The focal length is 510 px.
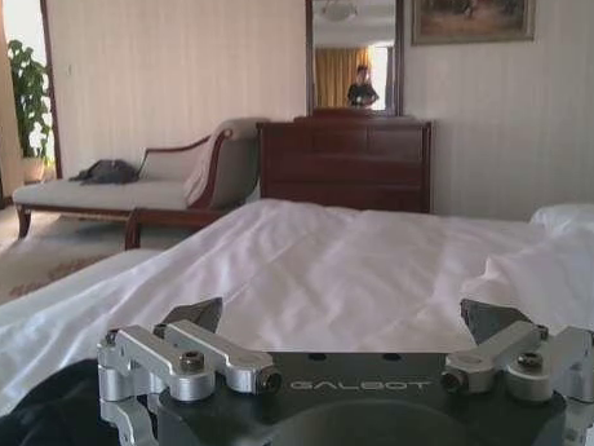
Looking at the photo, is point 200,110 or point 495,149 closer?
point 495,149

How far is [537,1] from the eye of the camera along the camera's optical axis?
3.12m

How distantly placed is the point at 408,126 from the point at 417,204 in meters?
0.50

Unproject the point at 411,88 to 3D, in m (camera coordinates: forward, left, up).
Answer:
(3.493, -0.808, 0.950)

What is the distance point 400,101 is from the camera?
3.51 metres

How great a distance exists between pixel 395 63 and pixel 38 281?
2659mm

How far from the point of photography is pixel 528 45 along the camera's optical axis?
319.5 cm

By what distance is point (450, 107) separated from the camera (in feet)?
11.28

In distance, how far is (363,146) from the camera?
321.7cm

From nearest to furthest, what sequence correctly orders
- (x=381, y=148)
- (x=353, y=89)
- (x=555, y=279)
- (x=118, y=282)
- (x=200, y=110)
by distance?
(x=555, y=279) → (x=118, y=282) → (x=381, y=148) → (x=353, y=89) → (x=200, y=110)

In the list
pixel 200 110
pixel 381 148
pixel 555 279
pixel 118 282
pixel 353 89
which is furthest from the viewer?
pixel 200 110

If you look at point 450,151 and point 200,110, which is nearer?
point 450,151

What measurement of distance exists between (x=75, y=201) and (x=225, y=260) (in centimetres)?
287.2

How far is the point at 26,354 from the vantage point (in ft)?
2.67

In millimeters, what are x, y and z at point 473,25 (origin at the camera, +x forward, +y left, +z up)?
(3262, -1182, 1326)

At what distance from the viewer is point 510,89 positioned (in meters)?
3.29

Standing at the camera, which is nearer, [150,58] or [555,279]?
[555,279]

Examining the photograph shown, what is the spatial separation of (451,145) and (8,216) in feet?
12.94

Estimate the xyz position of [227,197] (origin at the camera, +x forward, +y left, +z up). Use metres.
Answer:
(3.549, 0.478, 0.183)

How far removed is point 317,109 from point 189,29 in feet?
4.03

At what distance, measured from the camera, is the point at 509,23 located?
3.19 m

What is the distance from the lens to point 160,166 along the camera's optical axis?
4.14 m

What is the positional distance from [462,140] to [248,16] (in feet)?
6.02
